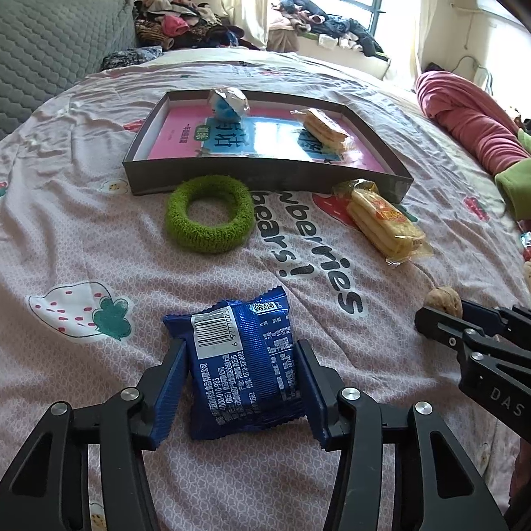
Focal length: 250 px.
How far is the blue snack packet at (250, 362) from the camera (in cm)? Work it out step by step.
Real size ≈ 5.0 cm
Edges: (191, 376), (294, 352)
Size in the image = √((294 − 191)² + (376 − 352)²) = 106 px
Depth = focal length × real size ÷ size in the image = 250 × 5.0 ÷ 106 = 11.8 cm
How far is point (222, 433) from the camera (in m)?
0.11
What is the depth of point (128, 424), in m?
0.06
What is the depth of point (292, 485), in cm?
9.2
